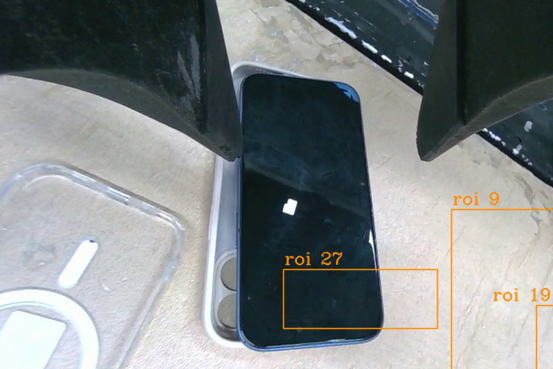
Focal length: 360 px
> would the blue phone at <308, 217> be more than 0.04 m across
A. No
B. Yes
B.
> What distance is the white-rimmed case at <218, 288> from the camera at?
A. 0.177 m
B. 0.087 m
A.
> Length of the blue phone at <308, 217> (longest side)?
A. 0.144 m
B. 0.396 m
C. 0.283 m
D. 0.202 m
A.
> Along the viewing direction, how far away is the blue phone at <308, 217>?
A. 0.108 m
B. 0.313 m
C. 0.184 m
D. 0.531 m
C.
